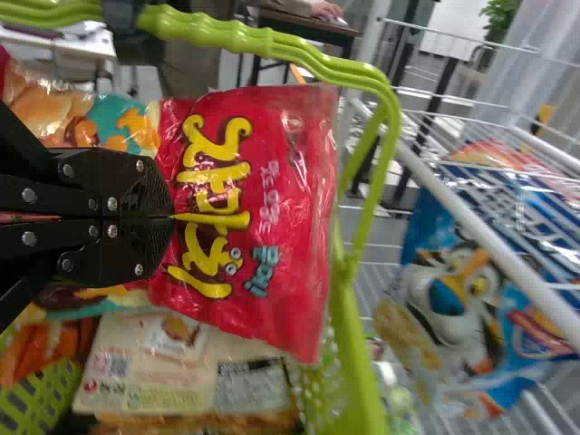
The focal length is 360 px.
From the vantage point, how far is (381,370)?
0.674m

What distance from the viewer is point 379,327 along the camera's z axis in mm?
503

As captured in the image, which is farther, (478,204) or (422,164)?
(478,204)

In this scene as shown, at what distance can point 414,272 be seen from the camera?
0.463m

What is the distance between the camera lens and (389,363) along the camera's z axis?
69.7cm

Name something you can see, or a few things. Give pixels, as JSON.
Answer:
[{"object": "pale packet", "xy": [163, 372]}]

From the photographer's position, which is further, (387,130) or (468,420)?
(468,420)

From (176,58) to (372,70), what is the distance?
1297 mm

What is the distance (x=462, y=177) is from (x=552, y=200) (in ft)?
0.325

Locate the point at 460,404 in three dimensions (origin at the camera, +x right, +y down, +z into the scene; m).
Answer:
(0.193, 0.219, 0.409)

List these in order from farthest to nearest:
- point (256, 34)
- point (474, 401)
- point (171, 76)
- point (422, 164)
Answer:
point (171, 76), point (474, 401), point (422, 164), point (256, 34)

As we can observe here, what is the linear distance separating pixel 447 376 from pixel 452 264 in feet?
0.414

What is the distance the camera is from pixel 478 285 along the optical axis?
38.8cm

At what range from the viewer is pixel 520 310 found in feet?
1.143

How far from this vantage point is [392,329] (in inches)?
18.72

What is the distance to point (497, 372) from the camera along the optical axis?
1.181 feet

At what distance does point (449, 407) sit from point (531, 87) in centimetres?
43.4

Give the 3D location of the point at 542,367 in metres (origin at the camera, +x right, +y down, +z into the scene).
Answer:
(0.241, 0.148, 0.343)
